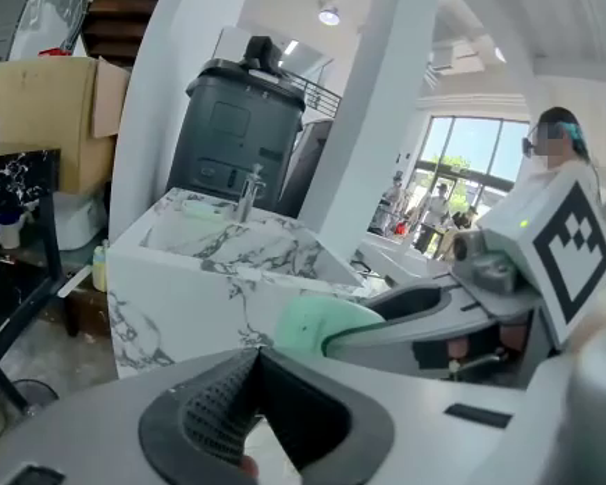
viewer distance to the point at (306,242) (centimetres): 64
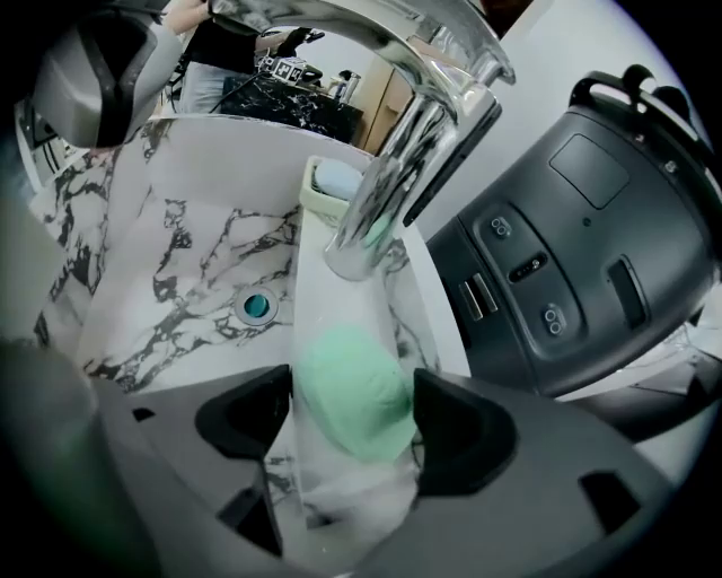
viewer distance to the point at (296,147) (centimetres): 21
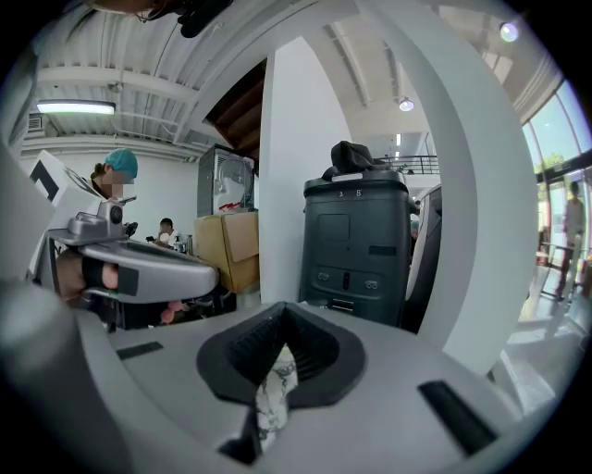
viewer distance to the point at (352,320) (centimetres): 7
